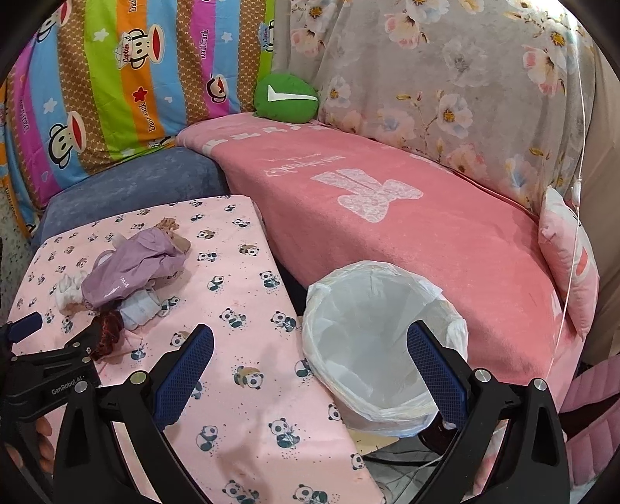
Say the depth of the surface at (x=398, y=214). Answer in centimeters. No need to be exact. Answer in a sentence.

It's about 49 centimetres away.

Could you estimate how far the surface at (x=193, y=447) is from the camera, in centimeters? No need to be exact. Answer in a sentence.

Its depth is about 17 centimetres.

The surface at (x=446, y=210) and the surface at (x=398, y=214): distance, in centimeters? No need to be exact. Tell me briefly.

Around 17 centimetres, point to point.

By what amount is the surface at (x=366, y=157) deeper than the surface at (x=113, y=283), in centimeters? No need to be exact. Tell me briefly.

Roughly 51 centimetres farther from the camera.

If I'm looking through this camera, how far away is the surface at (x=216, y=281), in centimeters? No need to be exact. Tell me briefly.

Maybe 35 centimetres.

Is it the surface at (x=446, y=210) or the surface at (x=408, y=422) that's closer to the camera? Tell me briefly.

Going with the surface at (x=408, y=422).

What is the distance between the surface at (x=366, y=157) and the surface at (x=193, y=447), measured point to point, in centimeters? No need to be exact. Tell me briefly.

86 centimetres or so.

